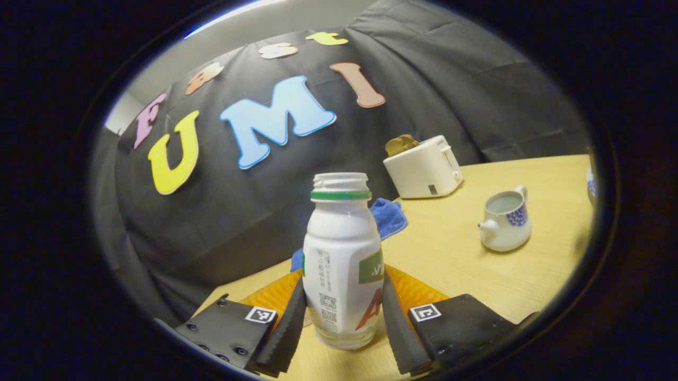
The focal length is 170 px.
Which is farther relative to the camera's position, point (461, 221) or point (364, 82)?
point (364, 82)

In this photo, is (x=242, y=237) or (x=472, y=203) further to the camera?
(x=242, y=237)

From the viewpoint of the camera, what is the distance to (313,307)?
0.309 feet

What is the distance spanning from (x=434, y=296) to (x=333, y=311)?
6.7cm

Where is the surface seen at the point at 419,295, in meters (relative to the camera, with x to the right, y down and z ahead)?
(0.052, 0.075, 0.078)

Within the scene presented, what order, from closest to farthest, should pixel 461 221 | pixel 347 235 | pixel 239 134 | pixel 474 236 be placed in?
pixel 347 235, pixel 474 236, pixel 461 221, pixel 239 134

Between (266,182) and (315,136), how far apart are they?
0.741 feet

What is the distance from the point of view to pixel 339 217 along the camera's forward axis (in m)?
0.09

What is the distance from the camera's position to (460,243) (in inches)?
7.86

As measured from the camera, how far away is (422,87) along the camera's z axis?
0.55m

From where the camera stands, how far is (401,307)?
7.0 cm

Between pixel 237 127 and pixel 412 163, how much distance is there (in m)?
0.56

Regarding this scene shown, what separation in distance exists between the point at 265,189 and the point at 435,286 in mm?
498

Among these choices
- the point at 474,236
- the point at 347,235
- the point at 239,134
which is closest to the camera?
the point at 347,235

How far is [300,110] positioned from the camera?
48.6 centimetres

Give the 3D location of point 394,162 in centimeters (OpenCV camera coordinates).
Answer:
(16.7, -10.1, 46.9)

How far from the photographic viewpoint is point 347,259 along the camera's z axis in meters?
0.09

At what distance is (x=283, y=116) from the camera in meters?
0.48

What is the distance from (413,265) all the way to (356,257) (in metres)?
0.19

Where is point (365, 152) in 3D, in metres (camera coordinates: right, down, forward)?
(0.092, -0.154, 0.540)

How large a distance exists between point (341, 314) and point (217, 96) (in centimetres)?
78.4

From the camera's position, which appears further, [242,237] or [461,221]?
[242,237]

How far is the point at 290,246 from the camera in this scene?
50.6cm
